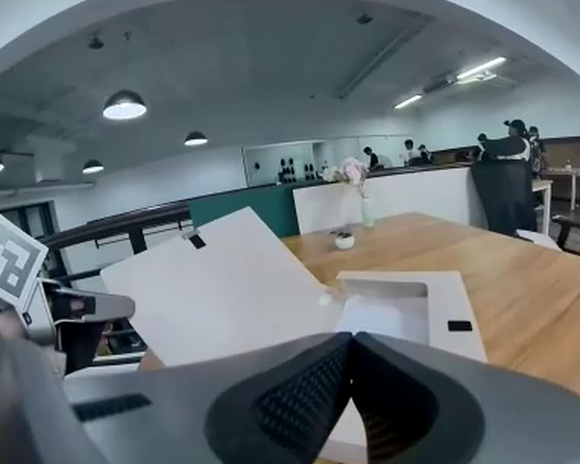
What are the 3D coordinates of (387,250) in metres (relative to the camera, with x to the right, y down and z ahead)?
(0.293, 0.061, 0.650)

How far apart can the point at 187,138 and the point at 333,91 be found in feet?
12.963

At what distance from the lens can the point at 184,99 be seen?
207.02 inches

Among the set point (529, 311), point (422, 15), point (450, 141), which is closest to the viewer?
point (529, 311)

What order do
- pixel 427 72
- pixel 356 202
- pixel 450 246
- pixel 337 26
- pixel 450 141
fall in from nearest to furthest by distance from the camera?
pixel 450 246 → pixel 356 202 → pixel 337 26 → pixel 427 72 → pixel 450 141

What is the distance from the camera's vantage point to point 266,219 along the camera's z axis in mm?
1037

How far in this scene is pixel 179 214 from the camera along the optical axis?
1.052 metres

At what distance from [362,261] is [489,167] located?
1.142 metres

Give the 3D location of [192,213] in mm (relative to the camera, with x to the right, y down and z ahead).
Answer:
(-425, -78, 1006)

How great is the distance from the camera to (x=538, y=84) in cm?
232.8

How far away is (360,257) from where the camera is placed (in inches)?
25.55

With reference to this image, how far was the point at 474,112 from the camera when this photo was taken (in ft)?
12.938

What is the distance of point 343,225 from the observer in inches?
40.34

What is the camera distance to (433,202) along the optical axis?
1.062m

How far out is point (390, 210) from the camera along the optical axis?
3.417 ft

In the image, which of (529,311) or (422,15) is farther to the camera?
(422,15)

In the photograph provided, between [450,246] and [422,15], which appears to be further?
[422,15]

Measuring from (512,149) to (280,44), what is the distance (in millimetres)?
4207

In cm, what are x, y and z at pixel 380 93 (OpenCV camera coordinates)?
(230.5, -388.0, 533.9)

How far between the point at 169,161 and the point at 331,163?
4326 millimetres

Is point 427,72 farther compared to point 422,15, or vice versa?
point 427,72

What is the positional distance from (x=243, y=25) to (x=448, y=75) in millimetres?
4486

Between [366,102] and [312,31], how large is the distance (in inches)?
129.43
